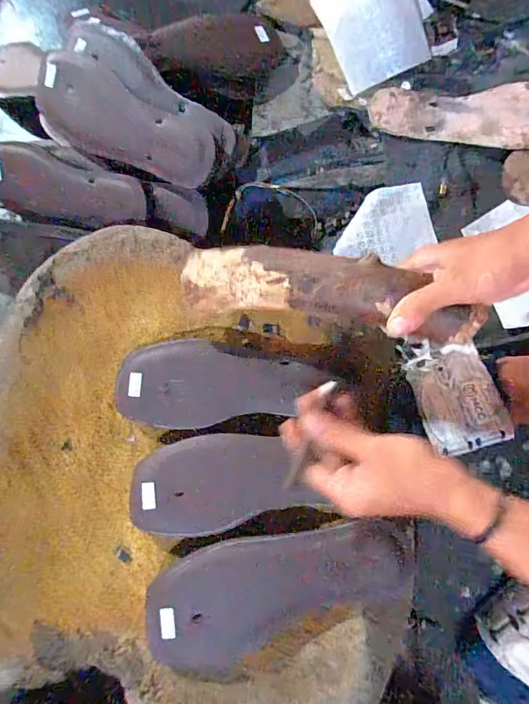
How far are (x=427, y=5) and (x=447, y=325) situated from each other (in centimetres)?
51.3

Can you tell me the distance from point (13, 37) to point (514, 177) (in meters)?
0.73

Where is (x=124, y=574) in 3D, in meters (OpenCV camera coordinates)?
(-0.139, 0.221, 0.422)

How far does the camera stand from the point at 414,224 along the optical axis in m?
0.51

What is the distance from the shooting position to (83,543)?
42.5 centimetres

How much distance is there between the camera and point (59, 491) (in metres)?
0.43

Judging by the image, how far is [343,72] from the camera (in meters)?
0.56

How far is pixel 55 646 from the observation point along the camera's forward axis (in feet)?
1.27

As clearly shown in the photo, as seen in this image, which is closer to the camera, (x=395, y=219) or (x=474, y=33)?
(x=395, y=219)

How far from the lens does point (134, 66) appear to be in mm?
469

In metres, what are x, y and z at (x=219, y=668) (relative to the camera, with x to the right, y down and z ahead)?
(-0.042, 0.290, 0.393)

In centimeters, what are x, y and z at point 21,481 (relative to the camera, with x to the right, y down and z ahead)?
(-24.4, 13.0, 42.2)

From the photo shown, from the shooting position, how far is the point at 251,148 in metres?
0.55

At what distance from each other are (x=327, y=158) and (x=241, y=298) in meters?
0.28

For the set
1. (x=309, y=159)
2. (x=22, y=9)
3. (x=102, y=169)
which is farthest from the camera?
(x=22, y=9)

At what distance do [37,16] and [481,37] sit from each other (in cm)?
64.8

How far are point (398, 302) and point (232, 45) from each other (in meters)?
0.45

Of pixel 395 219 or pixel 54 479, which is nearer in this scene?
pixel 54 479

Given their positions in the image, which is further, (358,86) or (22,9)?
(22,9)

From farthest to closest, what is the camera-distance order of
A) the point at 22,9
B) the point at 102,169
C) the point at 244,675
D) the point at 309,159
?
the point at 22,9
the point at 309,159
the point at 102,169
the point at 244,675

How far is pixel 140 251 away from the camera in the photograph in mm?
462

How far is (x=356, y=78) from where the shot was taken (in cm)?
55.6

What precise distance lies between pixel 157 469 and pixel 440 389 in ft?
0.98
